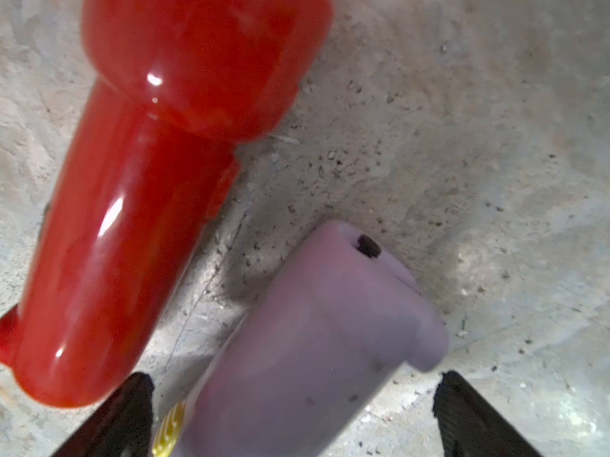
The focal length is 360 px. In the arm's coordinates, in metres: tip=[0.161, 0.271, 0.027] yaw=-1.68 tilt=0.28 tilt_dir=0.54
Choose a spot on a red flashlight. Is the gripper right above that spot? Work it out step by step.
Red flashlight: at (207, 21)
Where the gripper would land: (287, 393)
Gap right in the image ≈ -0.012 m
Gap up in the image ≈ 0.082 m
Image right, in the arm's axes = (cos(yaw), sin(yaw)) = (cos(-1.68), sin(-1.68)) = (-0.109, -0.994)
Image up, in the arm's axes = (-sin(yaw), cos(yaw)) = (0.994, -0.109)
Move = gap right × image right + gap up × image up = -0.012 × (-0.109, -0.994) + 0.082 × (0.994, -0.109) = (0.083, 0.003) m
Target = tip + move = (0.161, 0.271) + (0.083, 0.003) = (0.244, 0.274) m
Length of the move = √(0.083² + 0.003²) = 0.083 m
Lined up (within 0.02 m)? 0.083 ≥ 0.02, so no
